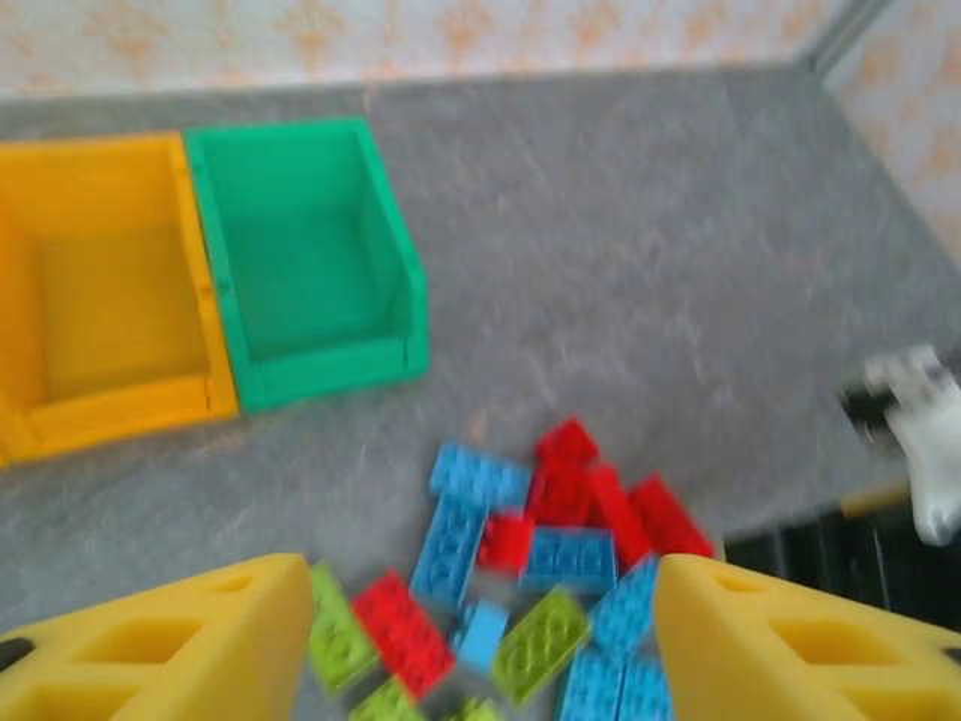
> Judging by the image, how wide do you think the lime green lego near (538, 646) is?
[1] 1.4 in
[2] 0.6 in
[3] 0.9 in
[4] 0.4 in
1
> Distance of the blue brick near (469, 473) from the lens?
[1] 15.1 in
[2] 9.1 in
1
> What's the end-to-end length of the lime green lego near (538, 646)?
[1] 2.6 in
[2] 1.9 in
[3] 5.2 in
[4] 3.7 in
1
